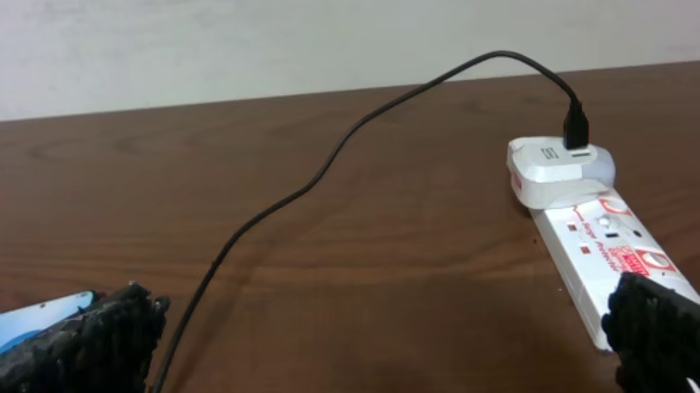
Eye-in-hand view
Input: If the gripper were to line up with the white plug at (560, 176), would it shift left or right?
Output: Going by the photo, right.
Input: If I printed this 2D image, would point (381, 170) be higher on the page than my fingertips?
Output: Yes.
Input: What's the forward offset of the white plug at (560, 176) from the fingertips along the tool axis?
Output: Something like 21.3 centimetres.
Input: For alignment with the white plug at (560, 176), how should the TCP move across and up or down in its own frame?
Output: Move the gripper 13.2 centimetres right and 7.2 centimetres down.
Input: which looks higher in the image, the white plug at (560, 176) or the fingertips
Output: In the image, the white plug at (560, 176) appears higher than the fingertips.
